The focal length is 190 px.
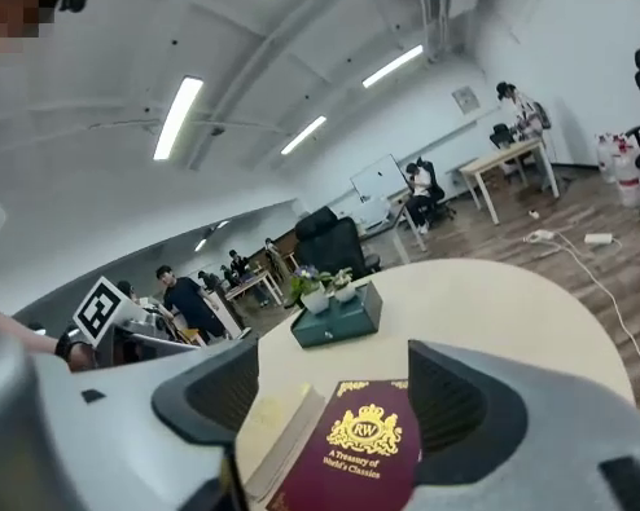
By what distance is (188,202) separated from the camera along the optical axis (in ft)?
10.76

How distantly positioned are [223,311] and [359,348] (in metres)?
3.31

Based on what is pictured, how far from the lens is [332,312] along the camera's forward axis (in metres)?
0.53

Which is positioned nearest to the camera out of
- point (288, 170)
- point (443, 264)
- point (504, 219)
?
point (443, 264)

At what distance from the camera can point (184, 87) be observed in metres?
1.24

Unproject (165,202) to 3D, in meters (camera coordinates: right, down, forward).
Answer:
(-2.795, -0.924, 2.922)

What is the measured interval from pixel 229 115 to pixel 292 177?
315.6 cm

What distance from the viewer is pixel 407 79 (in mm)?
3149

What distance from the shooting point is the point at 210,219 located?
140.41 inches

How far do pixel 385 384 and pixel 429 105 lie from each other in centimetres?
513.2

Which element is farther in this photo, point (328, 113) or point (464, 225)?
point (328, 113)

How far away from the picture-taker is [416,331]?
37.6cm

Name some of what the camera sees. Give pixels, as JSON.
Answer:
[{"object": "yellow book", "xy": [277, 428]}, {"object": "maroon book", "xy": [353, 458]}]

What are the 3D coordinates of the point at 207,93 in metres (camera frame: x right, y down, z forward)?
(-1.702, -2.386, 2.147)

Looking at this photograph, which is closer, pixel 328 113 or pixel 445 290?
pixel 445 290

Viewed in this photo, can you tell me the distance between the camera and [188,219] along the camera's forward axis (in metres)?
3.20

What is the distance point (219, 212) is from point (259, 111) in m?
2.17

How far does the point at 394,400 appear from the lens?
0.22m
